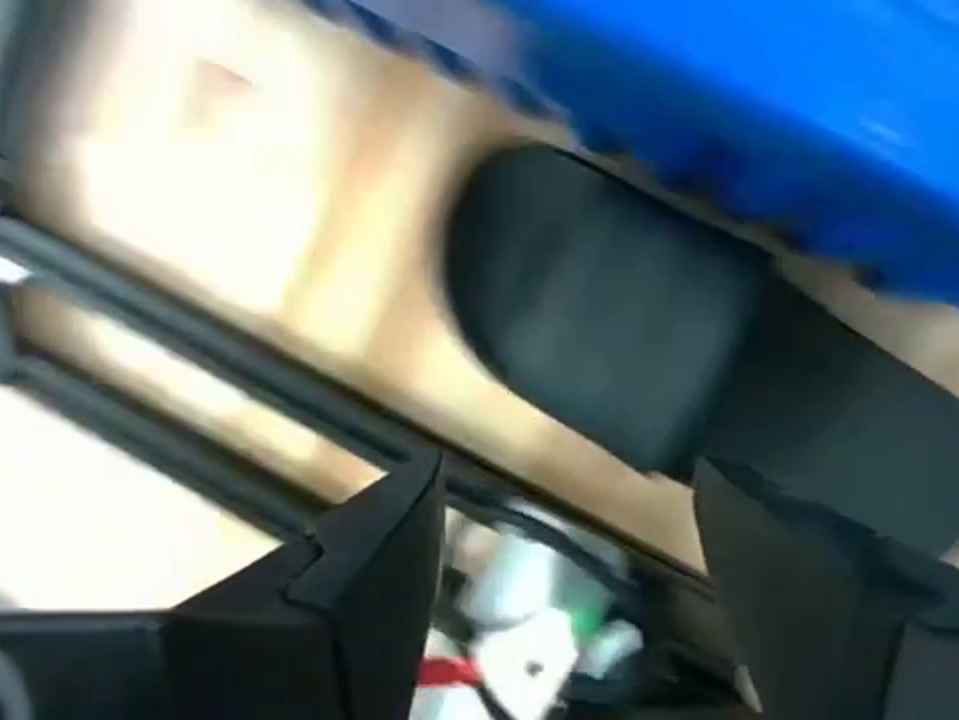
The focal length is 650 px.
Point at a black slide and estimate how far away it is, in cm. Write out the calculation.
Pixel: (634, 319)
Edges: (661, 469), (767, 256)
Apparent span = √((767 - 661)² + (469 - 256)²) = 238 px
True span ≈ 8.4 cm
Depth = focal length × true span / apparent span = 650 × 8.4 / 238 = 22.9 cm
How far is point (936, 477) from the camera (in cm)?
25.6
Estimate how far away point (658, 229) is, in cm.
23.1
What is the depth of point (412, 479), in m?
0.092
